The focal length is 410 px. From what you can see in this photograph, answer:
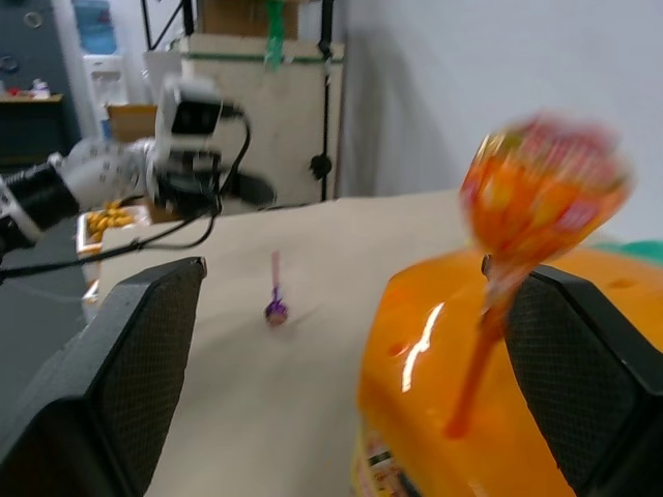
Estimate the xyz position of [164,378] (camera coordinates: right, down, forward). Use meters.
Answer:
(-0.030, 0.024, 0.075)

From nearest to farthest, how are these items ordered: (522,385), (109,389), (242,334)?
1. (109,389)
2. (522,385)
3. (242,334)

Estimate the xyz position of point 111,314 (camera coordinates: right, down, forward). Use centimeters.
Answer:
(-3.7, 1.1, 6.9)

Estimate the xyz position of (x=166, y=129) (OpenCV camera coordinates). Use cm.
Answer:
(-14.3, -10.6, 36.3)

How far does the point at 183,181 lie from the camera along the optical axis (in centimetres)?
38.3

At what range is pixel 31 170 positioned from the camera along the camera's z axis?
0.36m

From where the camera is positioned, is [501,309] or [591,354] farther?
[501,309]

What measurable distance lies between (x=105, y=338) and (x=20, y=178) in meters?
0.38

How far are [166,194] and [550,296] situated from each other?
0.37m

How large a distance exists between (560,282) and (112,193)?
401 millimetres

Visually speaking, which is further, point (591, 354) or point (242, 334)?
point (242, 334)

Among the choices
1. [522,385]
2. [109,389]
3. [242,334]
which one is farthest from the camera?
[242,334]

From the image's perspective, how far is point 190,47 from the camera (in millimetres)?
974

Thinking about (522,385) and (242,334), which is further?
(242,334)

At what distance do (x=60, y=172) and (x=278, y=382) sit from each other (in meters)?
0.27

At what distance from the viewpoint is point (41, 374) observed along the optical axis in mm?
60

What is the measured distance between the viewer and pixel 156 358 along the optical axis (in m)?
0.07

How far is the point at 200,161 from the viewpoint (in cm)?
38.9

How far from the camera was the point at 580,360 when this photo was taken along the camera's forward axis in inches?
2.74

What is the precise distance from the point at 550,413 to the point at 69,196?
409mm

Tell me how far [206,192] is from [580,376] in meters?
0.36

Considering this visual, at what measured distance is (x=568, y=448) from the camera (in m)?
0.07

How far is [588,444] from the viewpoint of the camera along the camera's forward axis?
0.221ft
